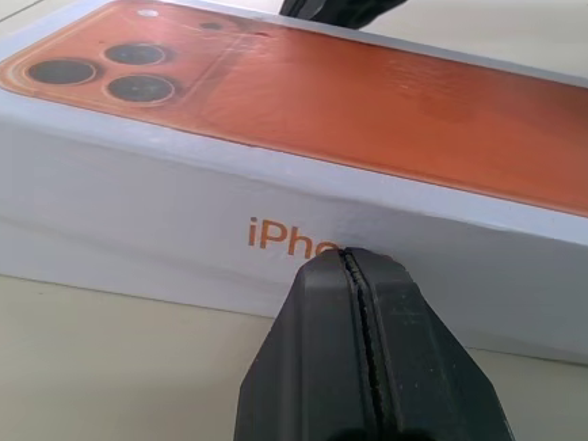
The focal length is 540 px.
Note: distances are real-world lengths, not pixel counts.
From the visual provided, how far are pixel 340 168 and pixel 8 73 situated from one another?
73 millimetres

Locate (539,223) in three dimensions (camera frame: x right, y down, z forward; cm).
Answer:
(4.3, 0.0, 9.3)

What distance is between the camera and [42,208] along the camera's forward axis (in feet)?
0.359

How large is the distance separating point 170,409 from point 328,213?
0.162ft

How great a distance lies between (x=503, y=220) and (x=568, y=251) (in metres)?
0.013

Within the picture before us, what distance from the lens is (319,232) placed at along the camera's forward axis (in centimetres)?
9.7

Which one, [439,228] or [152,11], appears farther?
[152,11]

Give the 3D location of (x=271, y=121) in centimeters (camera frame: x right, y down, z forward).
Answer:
(-0.4, -2.0, 10.6)

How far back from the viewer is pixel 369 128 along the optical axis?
0.110m

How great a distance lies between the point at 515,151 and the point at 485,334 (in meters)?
0.039

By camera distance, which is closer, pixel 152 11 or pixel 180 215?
pixel 180 215

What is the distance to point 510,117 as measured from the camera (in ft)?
0.420

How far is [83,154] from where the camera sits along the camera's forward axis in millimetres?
97

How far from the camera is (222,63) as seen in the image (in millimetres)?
128

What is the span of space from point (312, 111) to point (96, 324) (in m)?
0.066

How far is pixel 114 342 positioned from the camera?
0.115 m

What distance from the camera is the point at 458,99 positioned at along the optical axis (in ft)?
0.438

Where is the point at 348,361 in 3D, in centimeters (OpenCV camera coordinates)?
(0.6, 1.7, 6.3)

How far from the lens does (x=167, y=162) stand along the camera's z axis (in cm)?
9.3

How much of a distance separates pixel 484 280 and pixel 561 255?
0.014 meters
